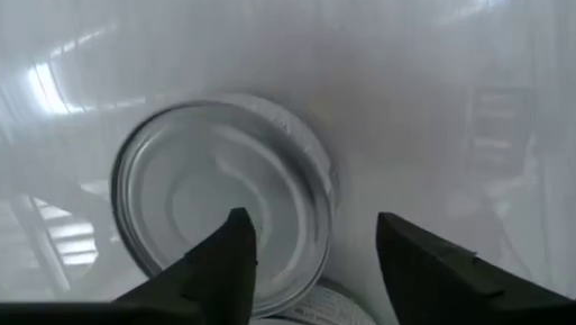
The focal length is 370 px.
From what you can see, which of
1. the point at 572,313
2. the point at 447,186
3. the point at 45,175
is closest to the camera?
the point at 572,313

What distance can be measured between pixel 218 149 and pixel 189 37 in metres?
0.055

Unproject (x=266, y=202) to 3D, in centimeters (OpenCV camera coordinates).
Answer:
(-0.7, 1.4, 12.2)

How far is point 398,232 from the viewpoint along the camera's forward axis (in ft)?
0.294

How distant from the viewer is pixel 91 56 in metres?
0.161

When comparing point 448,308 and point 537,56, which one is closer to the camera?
point 448,308

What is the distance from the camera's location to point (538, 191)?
0.129 meters

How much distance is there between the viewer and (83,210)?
0.192 m

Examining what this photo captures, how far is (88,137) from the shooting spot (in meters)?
0.176

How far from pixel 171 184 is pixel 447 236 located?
0.355ft

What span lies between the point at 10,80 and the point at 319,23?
0.512 feet

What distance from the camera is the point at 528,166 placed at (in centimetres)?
12.8

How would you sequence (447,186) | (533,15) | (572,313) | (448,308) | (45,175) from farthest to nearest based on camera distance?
1. (45,175)
2. (447,186)
3. (533,15)
4. (448,308)
5. (572,313)

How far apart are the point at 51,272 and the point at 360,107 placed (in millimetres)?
207

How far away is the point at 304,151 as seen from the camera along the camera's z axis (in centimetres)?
11.7

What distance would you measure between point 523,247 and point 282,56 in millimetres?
117

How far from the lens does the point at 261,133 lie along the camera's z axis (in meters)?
0.115

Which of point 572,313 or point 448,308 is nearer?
point 572,313

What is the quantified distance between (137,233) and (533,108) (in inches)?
5.87

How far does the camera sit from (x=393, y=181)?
0.142 meters

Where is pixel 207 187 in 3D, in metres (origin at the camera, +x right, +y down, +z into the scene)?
(-0.028, 0.009, 0.127)

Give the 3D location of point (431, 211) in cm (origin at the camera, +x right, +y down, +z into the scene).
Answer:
(5.6, 1.9, 14.2)

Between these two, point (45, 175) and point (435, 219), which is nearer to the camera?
point (435, 219)
